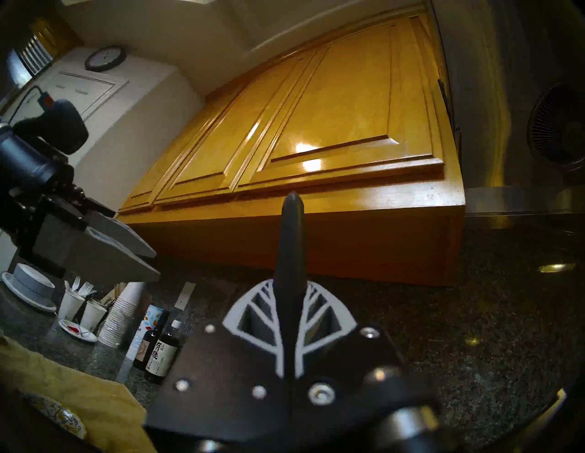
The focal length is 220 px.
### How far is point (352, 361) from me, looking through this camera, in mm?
Somewhere near 63 millimeters.

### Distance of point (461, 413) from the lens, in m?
I'd estimate 0.291 meters.

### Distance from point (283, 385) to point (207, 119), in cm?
About 127.6 centimeters apart.

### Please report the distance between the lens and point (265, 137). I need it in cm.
The depth is 58.5 centimeters.

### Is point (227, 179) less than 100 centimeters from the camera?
Yes.

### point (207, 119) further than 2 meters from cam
No.

